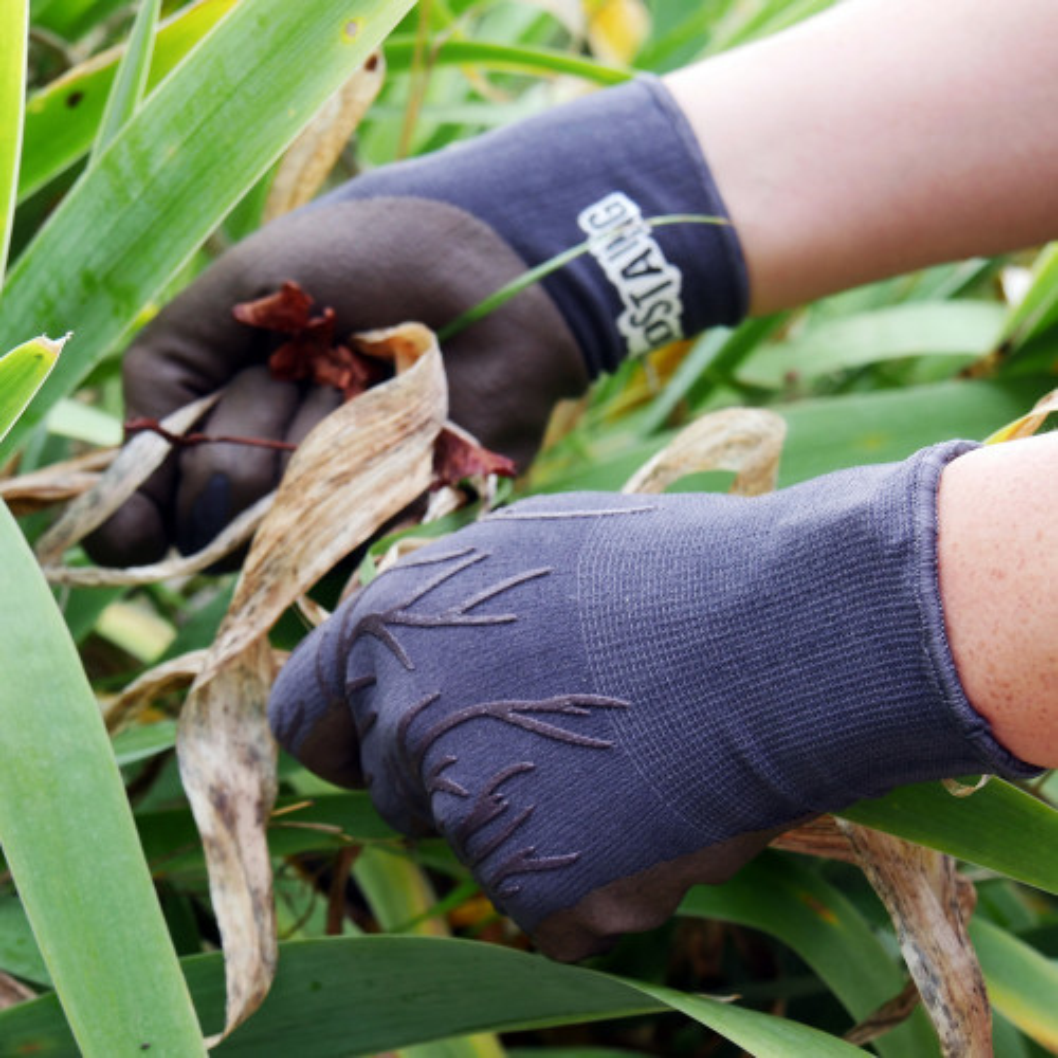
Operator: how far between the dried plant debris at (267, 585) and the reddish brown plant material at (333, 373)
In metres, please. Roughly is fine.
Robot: 0.07m
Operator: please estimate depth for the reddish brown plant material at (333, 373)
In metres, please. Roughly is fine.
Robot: 0.47m
